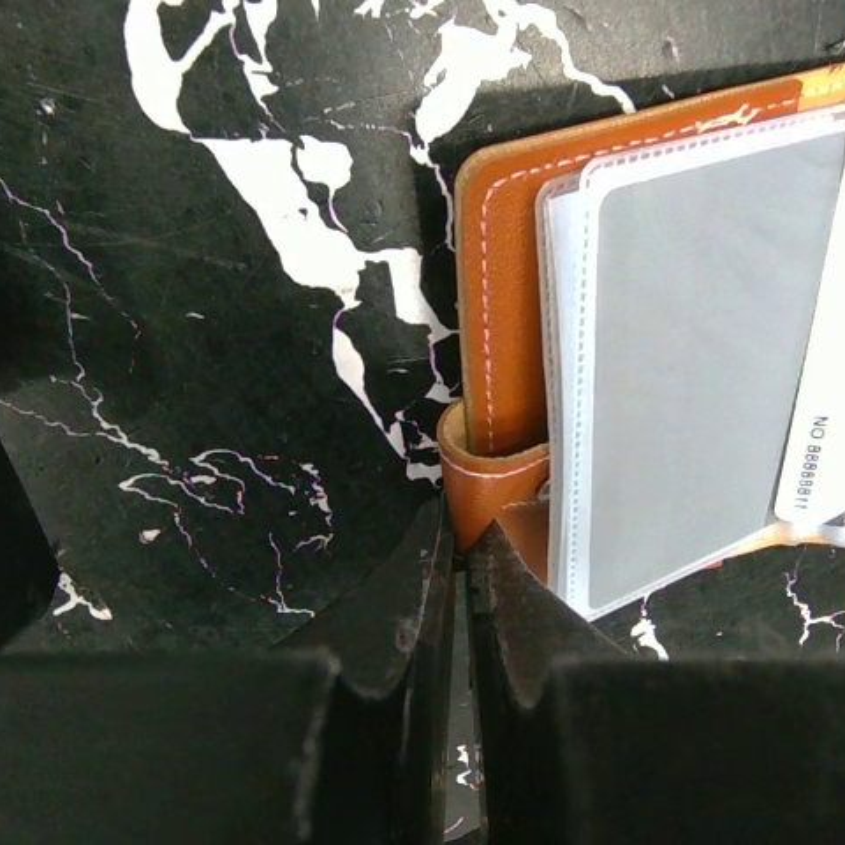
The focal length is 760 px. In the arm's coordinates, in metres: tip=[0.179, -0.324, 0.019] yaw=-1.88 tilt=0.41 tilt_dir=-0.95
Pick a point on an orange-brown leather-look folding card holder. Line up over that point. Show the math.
Orange-brown leather-look folding card holder: pixel (492, 430)
Spot straight below the gripper: (454, 510)
Offset right in the picture ≈ 0.002 m
Offset up in the picture ≈ 0.029 m
Picture right, in the arm's axes = (cos(yaw), sin(yaw)) = (cos(-1.88), sin(-1.88)) = (-0.304, -0.953)
Picture up, in the arm's axes = (-sin(yaw), cos(yaw)) = (0.953, -0.304)
Move = offset right * picture right + offset up * picture up = 0.002 * (-0.304, -0.953) + 0.029 * (0.953, -0.304) = (0.027, -0.011) m
Goal = tip + move = (0.179, -0.324) + (0.027, -0.011) = (0.206, -0.335) m
Length of the move = sqrt(0.027^2 + (-0.011)^2) = 0.029 m
Lined up before the move (within 0.02 m)? 0.029 >= 0.02, so no
